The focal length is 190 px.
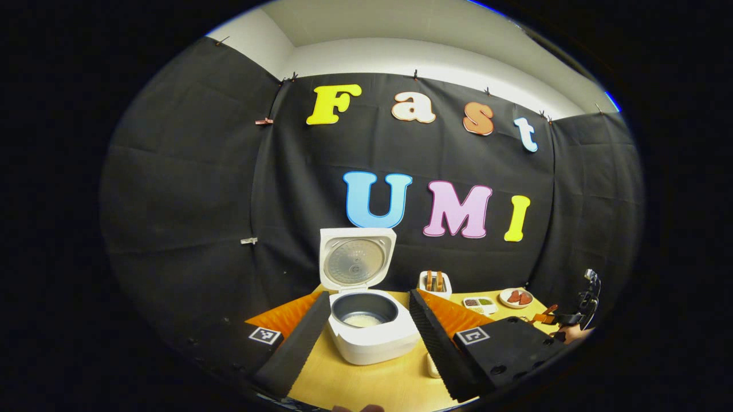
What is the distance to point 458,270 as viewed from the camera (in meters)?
0.876

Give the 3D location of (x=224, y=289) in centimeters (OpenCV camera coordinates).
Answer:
(-71.6, 45.9, 62.7)

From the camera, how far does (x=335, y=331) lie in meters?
0.365

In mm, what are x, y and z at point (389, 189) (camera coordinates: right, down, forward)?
(109, -113, 887)

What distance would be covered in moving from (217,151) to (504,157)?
4.956 feet

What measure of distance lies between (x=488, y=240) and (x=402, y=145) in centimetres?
75.5

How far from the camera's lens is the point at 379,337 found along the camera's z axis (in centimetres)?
31.8

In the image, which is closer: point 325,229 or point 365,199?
point 325,229

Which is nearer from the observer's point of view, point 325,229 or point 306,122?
point 325,229

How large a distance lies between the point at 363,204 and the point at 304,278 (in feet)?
1.968

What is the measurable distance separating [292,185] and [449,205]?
2.691ft

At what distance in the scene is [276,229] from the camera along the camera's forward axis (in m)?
0.929

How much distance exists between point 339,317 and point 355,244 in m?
0.277

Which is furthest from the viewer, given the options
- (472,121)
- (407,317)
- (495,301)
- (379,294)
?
(472,121)

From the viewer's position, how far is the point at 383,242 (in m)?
0.559

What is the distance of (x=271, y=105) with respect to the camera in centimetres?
85.6

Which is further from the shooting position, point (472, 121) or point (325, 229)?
point (472, 121)

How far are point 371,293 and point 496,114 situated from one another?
51.01 inches

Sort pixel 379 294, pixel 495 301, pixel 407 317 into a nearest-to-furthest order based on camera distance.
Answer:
pixel 407 317
pixel 379 294
pixel 495 301

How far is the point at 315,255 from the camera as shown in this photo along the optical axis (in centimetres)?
94.6

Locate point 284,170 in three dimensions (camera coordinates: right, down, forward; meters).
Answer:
(-0.450, -0.241, 0.902)

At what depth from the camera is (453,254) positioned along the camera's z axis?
2.870 ft

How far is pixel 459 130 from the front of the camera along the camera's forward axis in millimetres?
833
